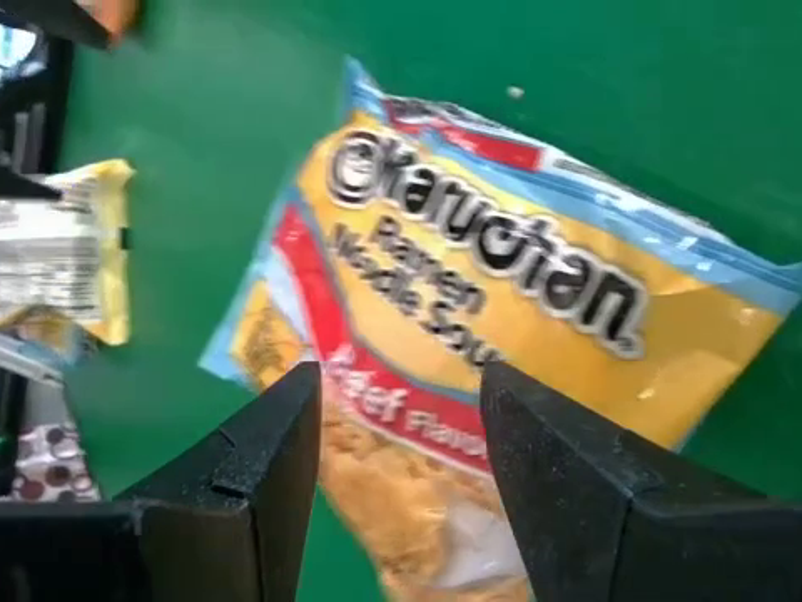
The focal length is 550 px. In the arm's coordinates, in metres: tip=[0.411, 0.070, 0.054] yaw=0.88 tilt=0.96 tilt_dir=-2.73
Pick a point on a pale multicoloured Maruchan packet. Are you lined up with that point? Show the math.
Pale multicoloured Maruchan packet: at (533, 318)
Where the gripper would land, going straight down: (551, 377)
Offset right in the picture ≈ 0.006 m (as if seen from straight overhead; perspective puts the point's pixel left of the landing spot)
Offset up in the picture ≈ 0.015 m
Picture right, in the arm's axes = (cos(yaw), sin(yaw)) = (cos(0.88), sin(0.88)) = (0.637, 0.771)
Picture up, in the arm's axes = (-sin(yaw), cos(yaw)) = (-0.771, 0.637)
Move = offset right × picture right + offset up × picture up = 0.006 × (0.637, 0.771) + 0.015 × (-0.771, 0.637) = (-0.008, 0.014) m
Target = tip + move = (0.411, 0.070) + (-0.008, 0.014) = (0.403, 0.084) m
Distance to move = √((-0.008)² + 0.014²) = 0.016 m
Lined up (within 0.02 m)? 0.016 < 0.02, so yes
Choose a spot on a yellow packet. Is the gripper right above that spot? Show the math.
Yellow packet: at (57, 251)
Where the gripper would land, going straight down: (551, 377)
Offset right in the picture ≈ -0.307 m
Offset up in the picture ≈ 0.055 m
Picture right, in the arm's axes = (cos(yaw), sin(yaw)) = (cos(0.88), sin(0.88)) = (0.637, 0.771)
Picture up, in the arm's axes = (-sin(yaw), cos(yaw)) = (-0.771, 0.637)
Move = offset right × picture right + offset up × picture up = -0.307 × (0.637, 0.771) + 0.055 × (-0.771, 0.637) = (-0.238, -0.202) m
Target = tip + move = (0.411, 0.070) + (-0.238, -0.202) = (0.173, -0.132) m
Distance to move = √((-0.238)² + (-0.202)²) = 0.312 m
Lined up (within 0.02 m)? 0.312 ≥ 0.02, so no
